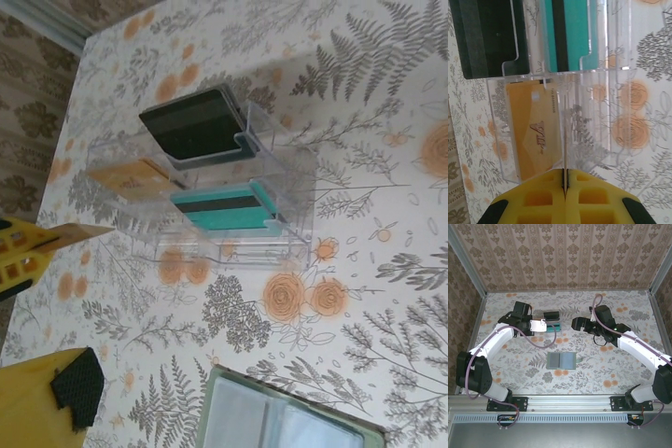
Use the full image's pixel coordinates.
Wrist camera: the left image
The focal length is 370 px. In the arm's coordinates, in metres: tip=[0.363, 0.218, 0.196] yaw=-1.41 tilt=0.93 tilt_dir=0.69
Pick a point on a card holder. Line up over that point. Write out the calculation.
Card holder: pixel (256, 424)
Spot straight below the gripper: (433, 349)
Error right in the image ~ -0.140 m
Error up in the image ~ -0.055 m
Image right, in the arm's axes = (cos(yaw), sin(yaw)) = (cos(-1.41), sin(-1.41)) = (0.160, -0.987)
Image up, in the arm's axes = (-sin(yaw), cos(yaw)) = (0.987, 0.160)
Move = error right * image right + error up * image up = -0.140 * (0.160, -0.987) + (-0.055) * (0.987, 0.160) = (-0.077, 0.129) m
New position = tip + move = (0.363, 0.218) + (-0.077, 0.129) = (0.286, 0.347) m
Length of the move = sqrt((-0.077)**2 + 0.129**2) = 0.150 m
Lined up already (within 0.02 m)? 0.150 >= 0.02, so no
